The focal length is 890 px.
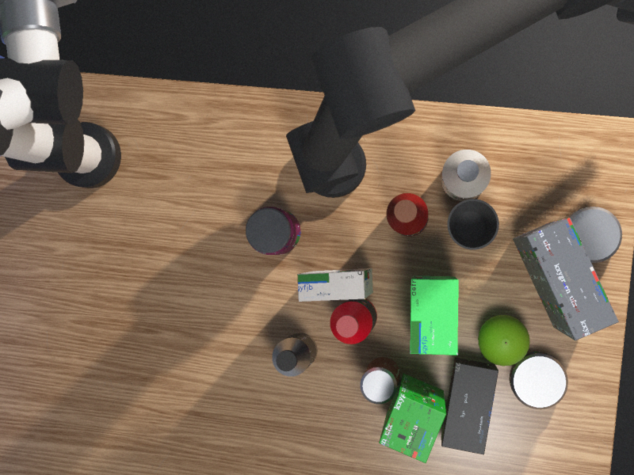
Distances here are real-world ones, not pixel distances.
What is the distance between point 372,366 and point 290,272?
0.710 ft

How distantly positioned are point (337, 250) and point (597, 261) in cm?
40.0

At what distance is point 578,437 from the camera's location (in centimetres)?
137.0

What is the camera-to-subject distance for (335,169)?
1.23 meters

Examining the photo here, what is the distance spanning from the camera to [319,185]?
1.24m

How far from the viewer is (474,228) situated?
4.562 ft

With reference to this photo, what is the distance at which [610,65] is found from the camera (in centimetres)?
219.3

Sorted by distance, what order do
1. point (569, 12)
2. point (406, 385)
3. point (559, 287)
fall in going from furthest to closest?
point (406, 385) > point (559, 287) > point (569, 12)

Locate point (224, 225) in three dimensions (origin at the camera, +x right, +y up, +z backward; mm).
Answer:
(-150, 20, -1445)

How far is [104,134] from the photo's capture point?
1.44m

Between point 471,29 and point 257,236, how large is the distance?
0.54 meters

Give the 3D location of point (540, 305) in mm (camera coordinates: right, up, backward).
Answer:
(348, -105, -1380)

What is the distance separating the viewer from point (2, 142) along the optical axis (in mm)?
1080

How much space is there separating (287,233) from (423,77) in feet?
1.60

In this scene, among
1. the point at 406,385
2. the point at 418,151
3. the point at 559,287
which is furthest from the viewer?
the point at 418,151

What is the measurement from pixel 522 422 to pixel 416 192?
0.39m

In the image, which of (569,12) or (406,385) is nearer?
(569,12)

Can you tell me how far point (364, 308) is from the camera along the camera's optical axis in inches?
50.32

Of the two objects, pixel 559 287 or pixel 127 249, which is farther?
pixel 127 249

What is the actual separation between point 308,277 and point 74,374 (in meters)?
0.49

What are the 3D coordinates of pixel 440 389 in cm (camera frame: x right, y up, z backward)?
(19.3, -23.8, -139.3)

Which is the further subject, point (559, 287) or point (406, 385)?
point (406, 385)

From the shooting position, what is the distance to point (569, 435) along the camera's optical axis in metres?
1.37
